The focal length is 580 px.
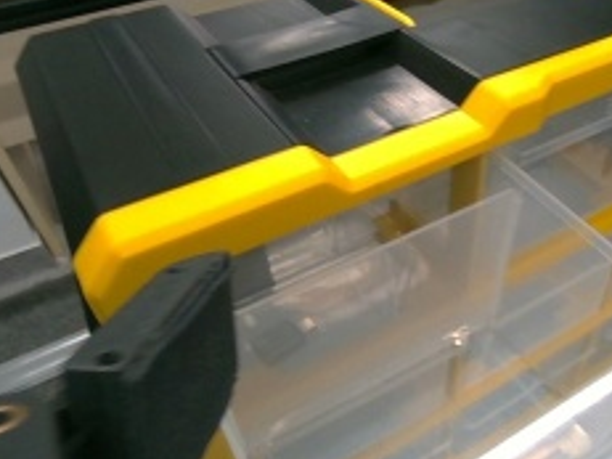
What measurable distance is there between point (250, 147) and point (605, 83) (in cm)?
13.4

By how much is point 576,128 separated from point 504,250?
55 mm

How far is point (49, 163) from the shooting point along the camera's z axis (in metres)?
0.19

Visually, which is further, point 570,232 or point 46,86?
point 46,86

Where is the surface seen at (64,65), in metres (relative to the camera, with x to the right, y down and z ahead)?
(-0.087, -0.060, 0.224)

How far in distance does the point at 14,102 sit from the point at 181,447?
1.33 meters

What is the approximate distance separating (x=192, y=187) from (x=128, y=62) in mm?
84

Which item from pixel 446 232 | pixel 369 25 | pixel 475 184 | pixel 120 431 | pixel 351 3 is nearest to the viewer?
pixel 120 431

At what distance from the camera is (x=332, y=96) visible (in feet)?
0.67

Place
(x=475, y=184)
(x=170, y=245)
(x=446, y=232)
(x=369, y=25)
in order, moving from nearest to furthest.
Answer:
(x=170, y=245)
(x=446, y=232)
(x=475, y=184)
(x=369, y=25)

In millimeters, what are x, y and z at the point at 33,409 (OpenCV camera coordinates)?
(-30, 20, 67)

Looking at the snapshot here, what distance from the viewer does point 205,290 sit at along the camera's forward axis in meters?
0.09

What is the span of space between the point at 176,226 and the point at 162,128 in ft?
0.15

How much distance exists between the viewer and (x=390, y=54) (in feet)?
0.73

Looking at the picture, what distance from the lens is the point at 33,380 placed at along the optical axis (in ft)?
4.16

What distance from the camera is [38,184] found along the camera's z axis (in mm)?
1381

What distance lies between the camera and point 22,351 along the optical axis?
1.33m

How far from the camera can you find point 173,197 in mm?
159

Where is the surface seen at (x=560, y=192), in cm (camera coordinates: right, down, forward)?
(11.7, -1.7, 25.2)

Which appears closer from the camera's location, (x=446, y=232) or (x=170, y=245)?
(x=170, y=245)

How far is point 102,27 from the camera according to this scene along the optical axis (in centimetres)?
24.6

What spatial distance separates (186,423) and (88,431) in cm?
1.5

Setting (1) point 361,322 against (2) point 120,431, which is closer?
(2) point 120,431
